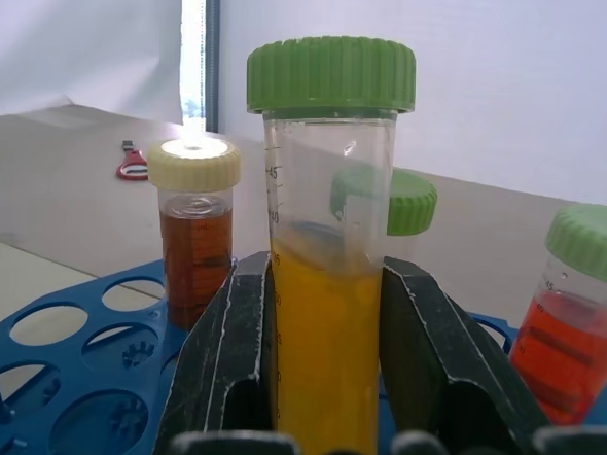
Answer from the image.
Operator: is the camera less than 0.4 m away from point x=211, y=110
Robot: nope
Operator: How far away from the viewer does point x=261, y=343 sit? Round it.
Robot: approx. 0.06 m
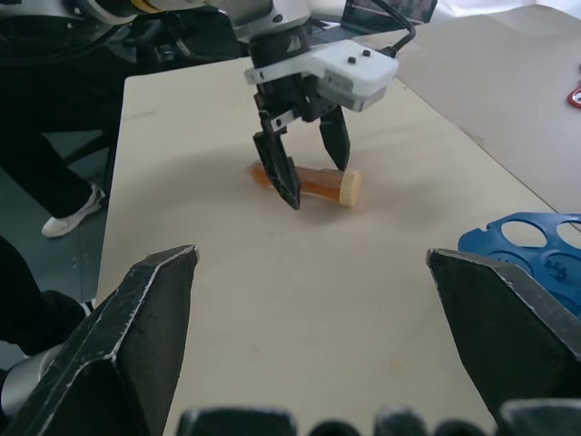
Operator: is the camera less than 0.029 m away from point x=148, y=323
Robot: nope
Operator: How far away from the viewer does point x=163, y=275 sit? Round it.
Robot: approx. 0.08 m
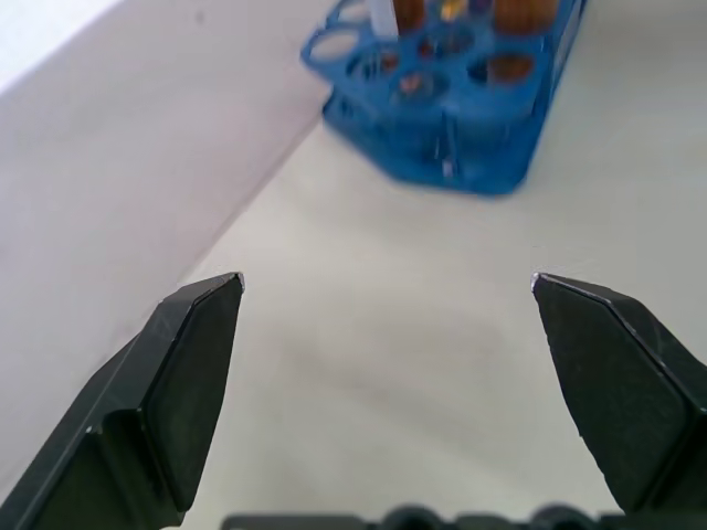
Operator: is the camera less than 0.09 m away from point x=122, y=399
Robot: yep
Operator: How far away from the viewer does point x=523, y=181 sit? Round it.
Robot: approx. 0.22 m
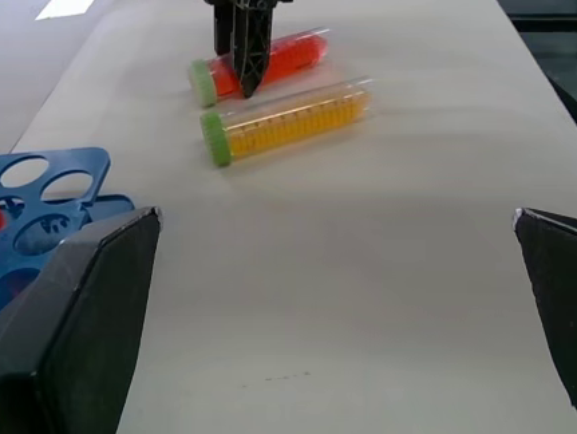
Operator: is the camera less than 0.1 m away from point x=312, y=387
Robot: nope
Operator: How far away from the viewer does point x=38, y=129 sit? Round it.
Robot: approx. 0.44 m
